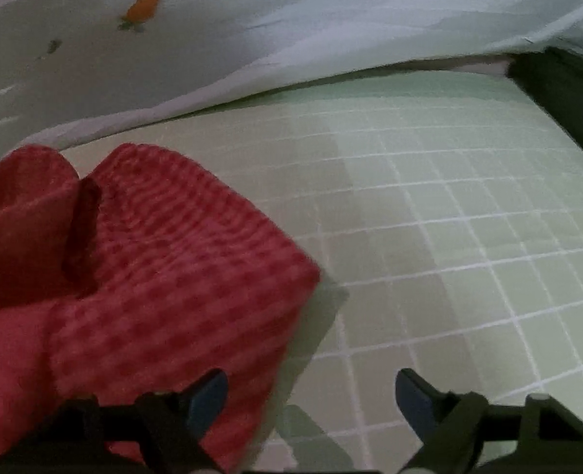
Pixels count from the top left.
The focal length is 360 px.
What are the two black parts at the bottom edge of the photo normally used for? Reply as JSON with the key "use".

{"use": "gripping objects"}

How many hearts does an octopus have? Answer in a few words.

Three hearts

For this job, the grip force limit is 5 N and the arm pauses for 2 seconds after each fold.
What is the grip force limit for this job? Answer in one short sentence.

The grip force limit is 5 N.

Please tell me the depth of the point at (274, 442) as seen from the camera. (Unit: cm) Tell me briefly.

The scene depth at the point at (274, 442) is 16.3 cm.

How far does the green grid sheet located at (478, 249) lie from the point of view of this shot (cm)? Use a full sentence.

Looking through the camera, the green grid sheet located at (478, 249) is about 23.6 cm away.

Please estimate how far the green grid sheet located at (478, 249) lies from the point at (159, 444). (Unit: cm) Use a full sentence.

As the crow flies, the green grid sheet located at (478, 249) to the point at (159, 444) is 23.9 cm.

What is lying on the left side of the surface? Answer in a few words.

A red cloth

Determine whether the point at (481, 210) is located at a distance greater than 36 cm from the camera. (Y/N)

N

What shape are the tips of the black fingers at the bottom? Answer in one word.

Rounded

